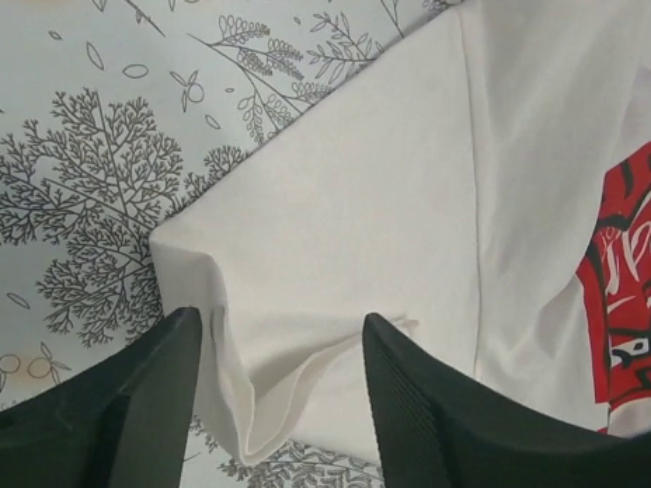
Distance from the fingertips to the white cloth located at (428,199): 127 millimetres.
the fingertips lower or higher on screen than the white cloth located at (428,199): Lower.
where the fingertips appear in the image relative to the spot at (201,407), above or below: Above.
